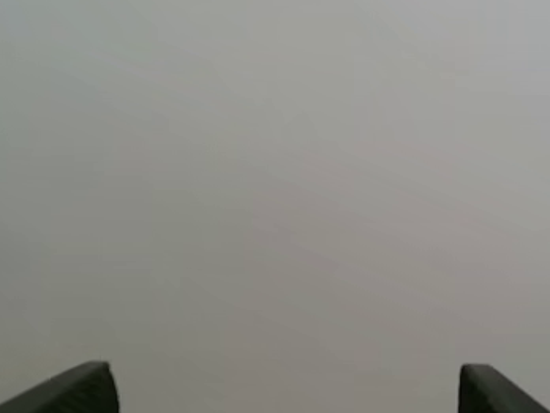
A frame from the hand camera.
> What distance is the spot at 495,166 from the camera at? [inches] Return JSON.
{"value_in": 17.4}
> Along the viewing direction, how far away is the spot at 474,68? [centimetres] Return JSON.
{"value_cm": 44.0}
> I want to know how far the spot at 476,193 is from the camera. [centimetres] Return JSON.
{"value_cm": 44.9}
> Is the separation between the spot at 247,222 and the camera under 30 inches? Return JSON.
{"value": true}
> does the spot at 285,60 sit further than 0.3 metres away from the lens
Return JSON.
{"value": true}
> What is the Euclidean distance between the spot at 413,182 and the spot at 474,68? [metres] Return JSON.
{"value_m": 0.096}
